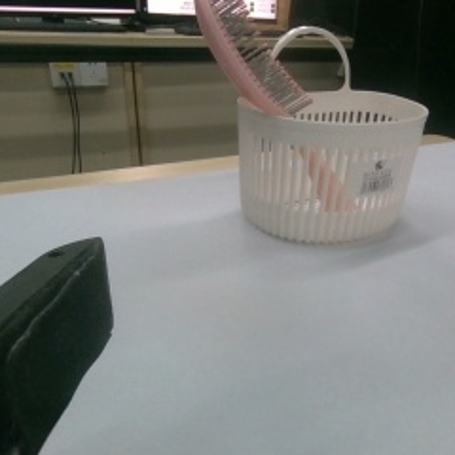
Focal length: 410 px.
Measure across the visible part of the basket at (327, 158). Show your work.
Real size ~ 14.2 cm
Edge pixels: (239, 115), (413, 164)
Size in the image = sqrt((413 - 239)**2 + (164 - 115)**2) = 181 px
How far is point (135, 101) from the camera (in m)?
1.437
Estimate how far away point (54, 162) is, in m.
1.392
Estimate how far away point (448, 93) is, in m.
1.483
